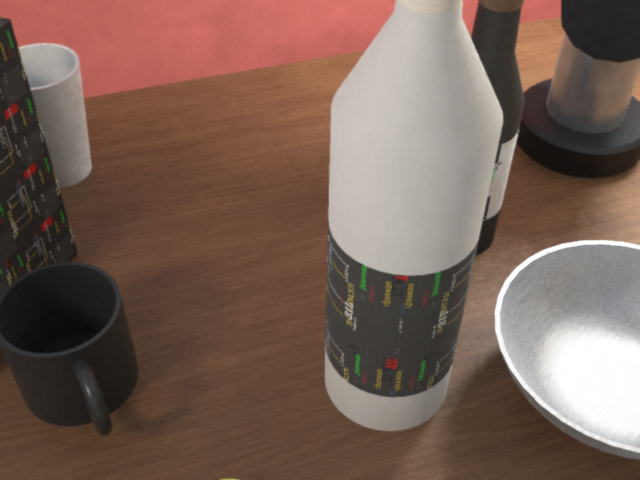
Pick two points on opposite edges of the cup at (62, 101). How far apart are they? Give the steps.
Real span ≈ 12.1 cm
Edge pixels: (46, 43), (84, 178)
Apparent span = √((84 − 46)² + (178 − 43)²) = 140 px
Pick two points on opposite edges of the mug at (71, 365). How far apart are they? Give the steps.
Real span ≈ 11.0 cm
Edge pixels: (46, 265), (86, 423)
Apparent span = √((86 − 46)² + (423 − 265)²) = 163 px
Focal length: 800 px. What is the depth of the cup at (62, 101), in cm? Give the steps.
Distance = focal length × real span ÷ apparent span = 800 × 12.1 ÷ 140 = 69.1 cm
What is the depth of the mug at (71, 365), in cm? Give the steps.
Distance = focal length × real span ÷ apparent span = 800 × 11.0 ÷ 163 = 54.0 cm
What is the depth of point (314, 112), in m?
0.804
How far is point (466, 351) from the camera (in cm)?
59.3
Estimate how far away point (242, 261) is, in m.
0.656
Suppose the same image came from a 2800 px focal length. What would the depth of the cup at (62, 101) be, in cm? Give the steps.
Distance = focal length × real span ÷ apparent span = 2800 × 12.1 ÷ 140 = 242.0 cm
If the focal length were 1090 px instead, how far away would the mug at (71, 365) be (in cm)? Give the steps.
Distance = focal length × real span ÷ apparent span = 1090 × 11.0 ÷ 163 = 73.6 cm
